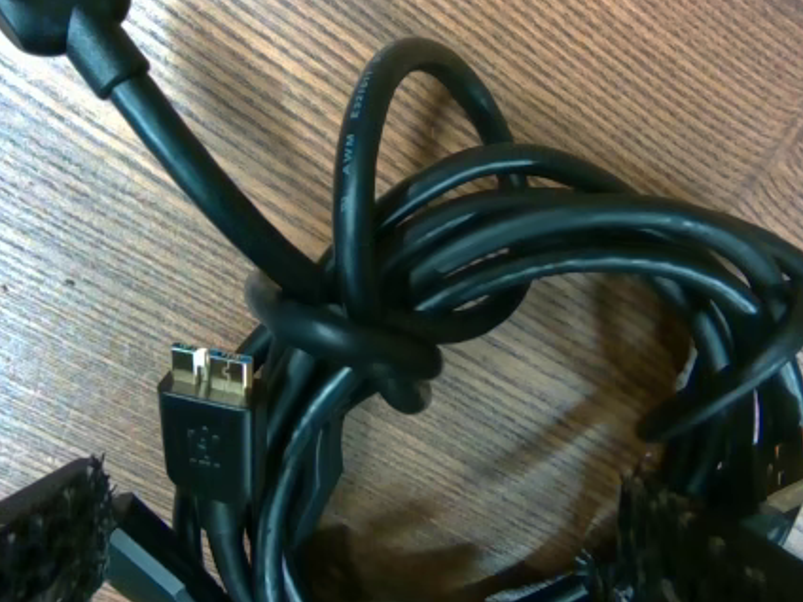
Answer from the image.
<question>To move the plug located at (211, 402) away from the middle of the image, do I slide it left or right?</question>
<answer>left</answer>
<question>Someone sees this photo directly on a screen. Which half, left or right, should they look at to find the plug?</question>
<answer>left</answer>
